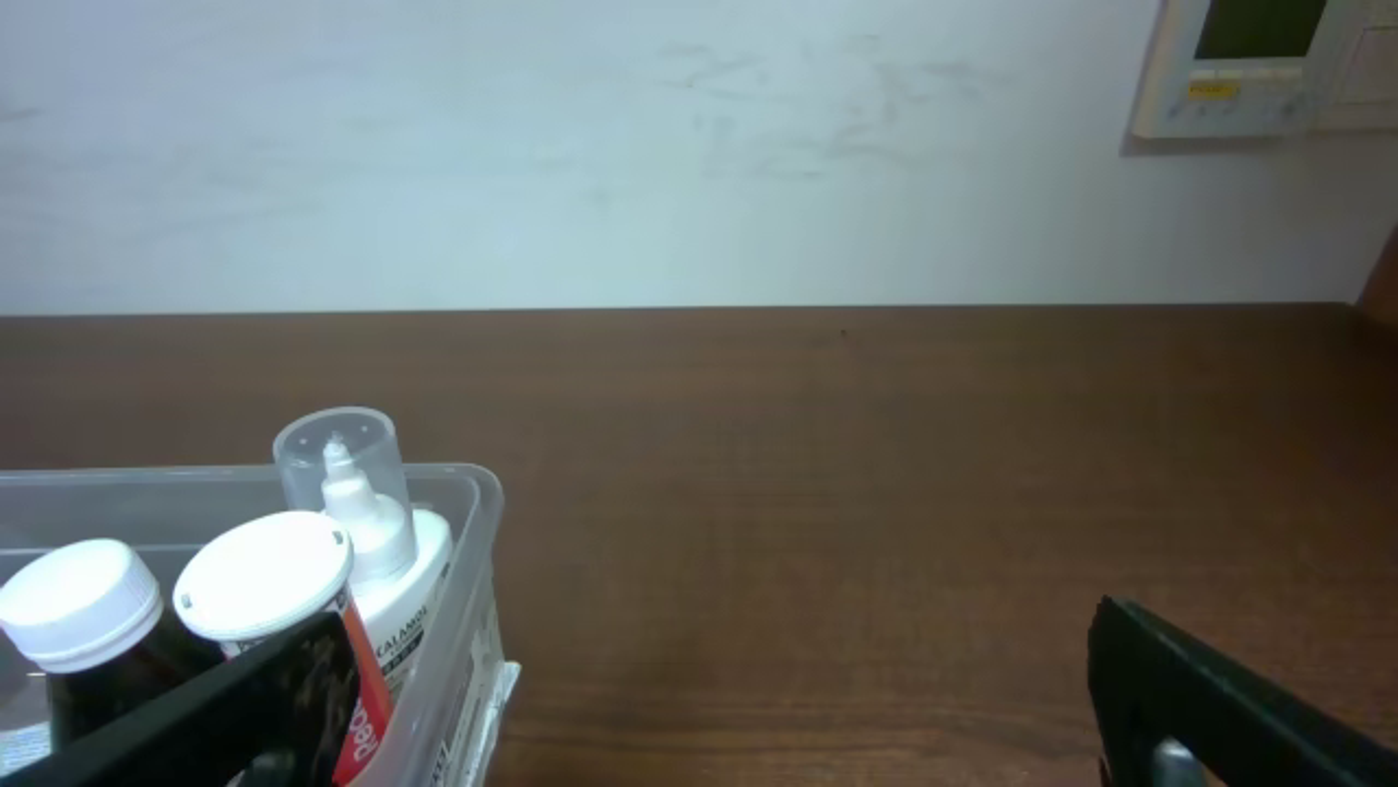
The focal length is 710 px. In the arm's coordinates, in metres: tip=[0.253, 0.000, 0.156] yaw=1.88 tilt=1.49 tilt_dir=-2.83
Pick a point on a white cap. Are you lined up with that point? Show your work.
White cap: at (79, 600)
Going straight down, the gripper lands: below the image
Gap right in the image ≈ -0.157 m
Gap up in the image ≈ 0.063 m
Image right, in the arm's axes = (cos(yaw), sin(yaw)) = (cos(1.88), sin(1.88)) = (-0.304, 0.953)
Image up, in the arm's axes = (-sin(yaw), cos(yaw)) = (-0.953, -0.304)
Move = gap right · image right + gap up · image up = -0.157 · (-0.304, 0.953) + 0.063 · (-0.953, -0.304) = (-0.012, -0.169) m
Target = tip + move = (0.253, 0.000) + (-0.012, -0.169) = (0.241, -0.169) m
Length of the move = √((-0.012)² + (-0.169)²) = 0.169 m
Lined up (within 0.02 m)? 0.169 ≥ 0.02, so no
